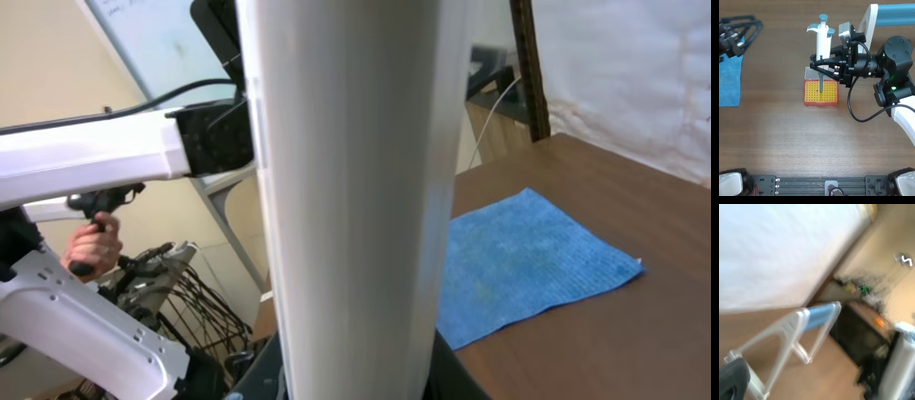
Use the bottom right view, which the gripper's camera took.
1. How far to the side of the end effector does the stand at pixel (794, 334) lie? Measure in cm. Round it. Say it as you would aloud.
left eleven centimetres
